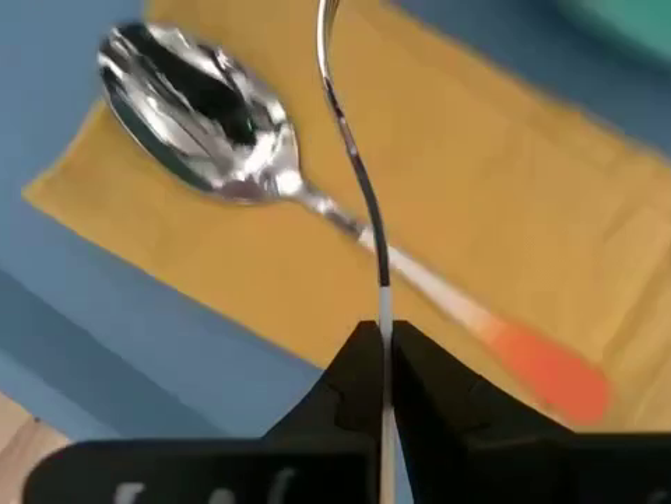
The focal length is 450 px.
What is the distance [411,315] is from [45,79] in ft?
0.51

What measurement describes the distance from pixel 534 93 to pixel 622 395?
0.12 metres

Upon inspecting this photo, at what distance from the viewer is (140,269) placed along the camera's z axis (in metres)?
0.16

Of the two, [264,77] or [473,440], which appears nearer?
[473,440]

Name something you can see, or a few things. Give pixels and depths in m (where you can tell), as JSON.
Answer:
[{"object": "spoon", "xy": [201, 112]}, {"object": "folded yellow napkin", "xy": [516, 210], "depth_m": 0.160}]

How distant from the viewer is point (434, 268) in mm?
160

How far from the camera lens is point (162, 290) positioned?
0.537ft

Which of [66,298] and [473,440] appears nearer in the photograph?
[473,440]

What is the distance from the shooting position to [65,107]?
16.2 centimetres

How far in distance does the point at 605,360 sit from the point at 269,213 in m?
0.13

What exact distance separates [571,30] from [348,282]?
0.12 m

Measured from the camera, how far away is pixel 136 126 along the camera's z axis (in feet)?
0.47

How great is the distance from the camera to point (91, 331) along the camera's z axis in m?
0.16

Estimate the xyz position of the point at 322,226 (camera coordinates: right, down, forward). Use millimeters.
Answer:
(-5, -9, 158)

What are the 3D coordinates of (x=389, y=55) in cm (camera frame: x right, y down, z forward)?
(1.9, -6.8, 15.8)

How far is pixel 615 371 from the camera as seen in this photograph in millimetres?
164

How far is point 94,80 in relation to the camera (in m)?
0.16
